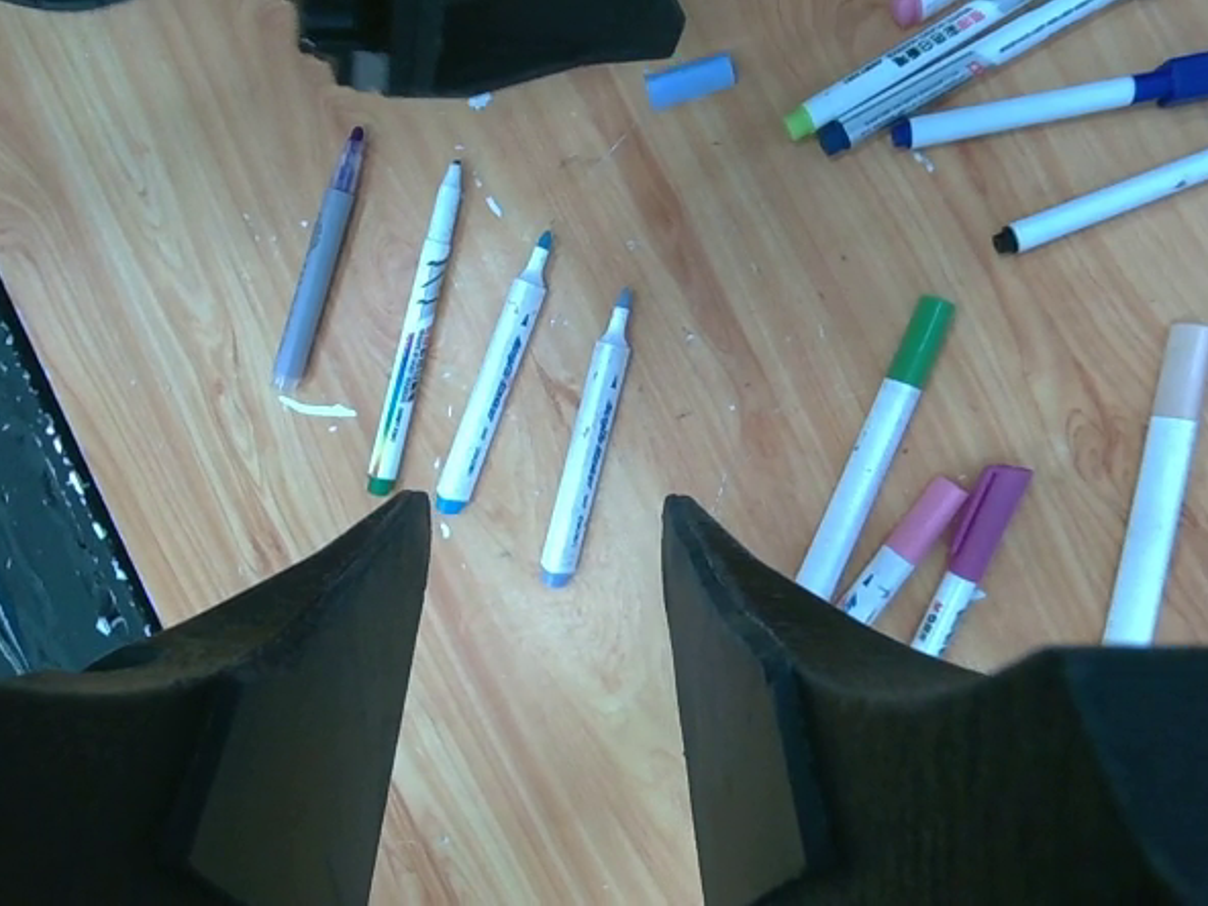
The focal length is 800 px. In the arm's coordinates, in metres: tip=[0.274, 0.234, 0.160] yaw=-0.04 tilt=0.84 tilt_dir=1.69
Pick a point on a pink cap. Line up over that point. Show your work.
Pink cap: at (943, 496)
Spot straight below the gripper: (630, 446)
Offset right in the image: about 0.107 m
Offset up in the image: about -0.014 m
Image right, in the arm's axes = (cos(yaw), sin(yaw)) = (cos(-0.04), sin(-0.04)) = (0.999, -0.040)
Image up, in the arm's axes = (-sin(yaw), cos(yaw)) = (0.040, 0.999)
Move = offset right * image right + offset up * image up = 0.107 * (0.999, -0.040) + (-0.014) * (0.040, 0.999) = (0.106, -0.018) m
Target = tip + move = (0.274, 0.234) + (0.106, -0.018) = (0.380, 0.216) m
Distance to move = sqrt(0.106^2 + (-0.018)^2) = 0.108 m
Lined up before the move (within 0.02 m)? 0.108 >= 0.02, so no
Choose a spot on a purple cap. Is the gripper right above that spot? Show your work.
Purple cap: at (988, 509)
Spot straight below the gripper: (630, 446)
Offset right in the image: about 0.121 m
Offset up in the image: about -0.018 m
Image right, in the arm's axes = (cos(yaw), sin(yaw)) = (cos(-0.04), sin(-0.04)) = (0.999, -0.040)
Image up, in the arm's axes = (-sin(yaw), cos(yaw)) = (0.040, 0.999)
Move = offset right * image right + offset up * image up = 0.121 * (0.999, -0.040) + (-0.018) * (0.040, 0.999) = (0.120, -0.023) m
Target = tip + move = (0.274, 0.234) + (0.120, -0.023) = (0.394, 0.211) m
Distance to move = sqrt(0.120^2 + (-0.023)^2) = 0.122 m
Lined up (within 0.02 m)? 0.122 >= 0.02, so no
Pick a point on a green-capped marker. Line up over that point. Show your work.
Green-capped marker: at (925, 333)
Spot straight below the gripper: (630, 446)
Offset right in the image: about 0.099 m
Offset up in the image: about 0.040 m
Image right, in the arm's axes = (cos(yaw), sin(yaw)) = (cos(-0.04), sin(-0.04)) = (0.999, -0.040)
Image up, in the arm's axes = (-sin(yaw), cos(yaw)) = (0.040, 0.999)
Move = offset right * image right + offset up * image up = 0.099 * (0.999, -0.040) + 0.040 * (0.040, 0.999) = (0.101, 0.036) m
Target = tip + move = (0.274, 0.234) + (0.101, 0.036) = (0.375, 0.270) m
Distance to move = sqrt(0.101^2 + 0.036^2) = 0.107 m
Lined up before the move (within 0.02 m)? 0.107 >= 0.02, so no
